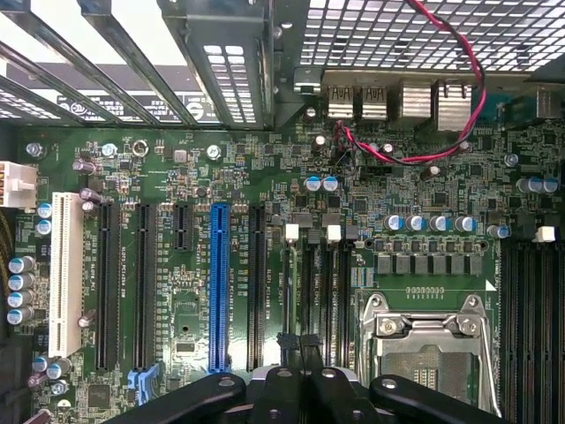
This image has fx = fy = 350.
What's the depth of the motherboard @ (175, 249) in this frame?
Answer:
The depth is 7.7 in.
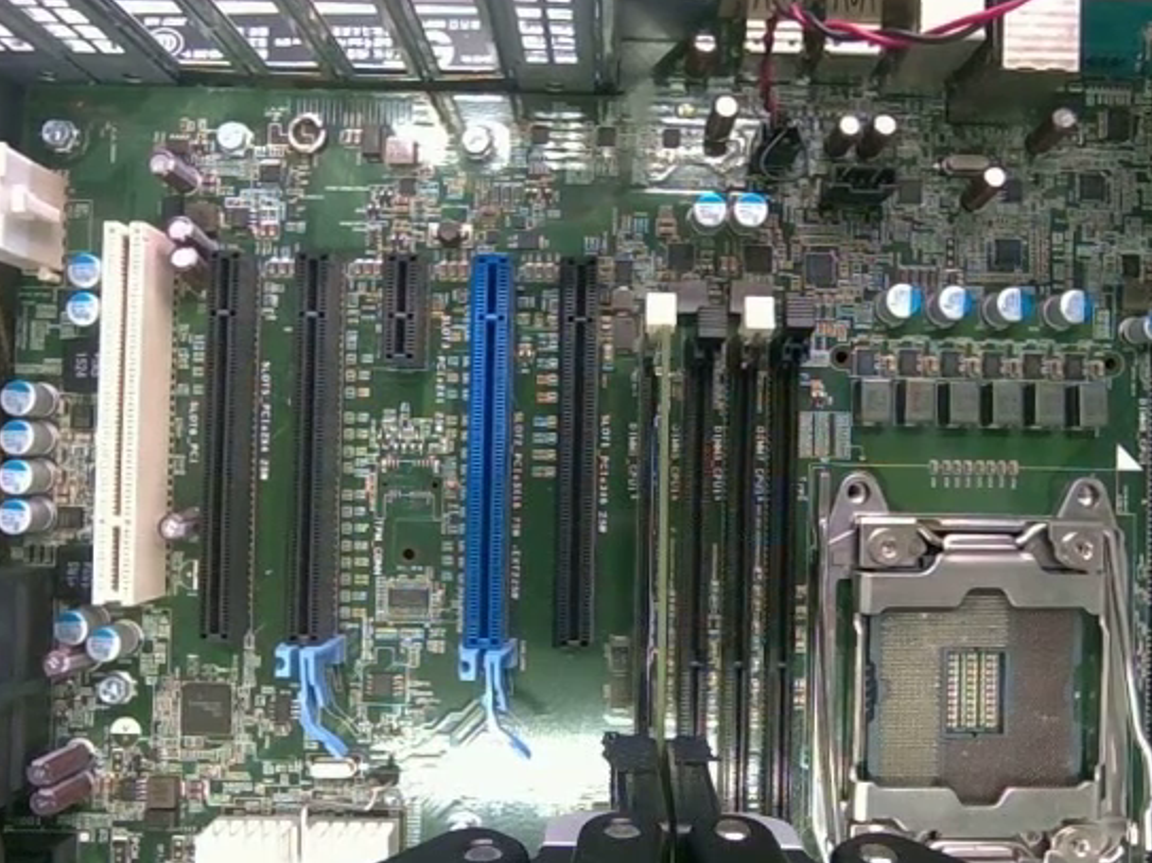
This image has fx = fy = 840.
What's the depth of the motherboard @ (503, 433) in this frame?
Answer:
The depth is 7.8 in.
